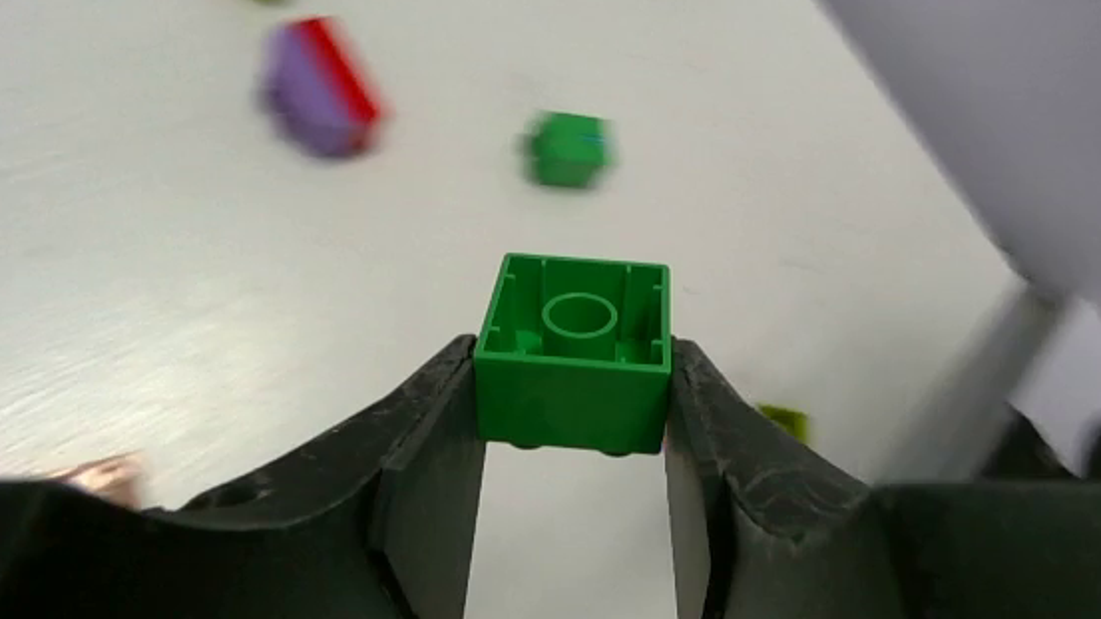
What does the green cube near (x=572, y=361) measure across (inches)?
about 1.2 inches
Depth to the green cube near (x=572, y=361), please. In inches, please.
about 5.0 inches
